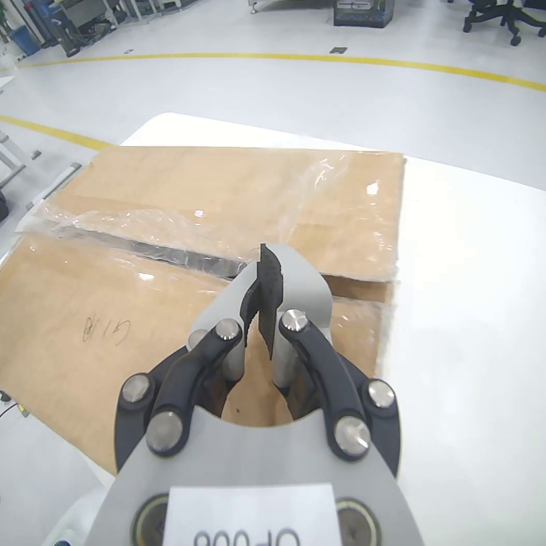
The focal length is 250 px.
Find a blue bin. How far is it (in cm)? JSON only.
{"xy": [21, 36], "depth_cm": 377.9}
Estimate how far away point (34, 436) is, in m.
0.88
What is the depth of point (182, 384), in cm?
6.6
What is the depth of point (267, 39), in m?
2.24
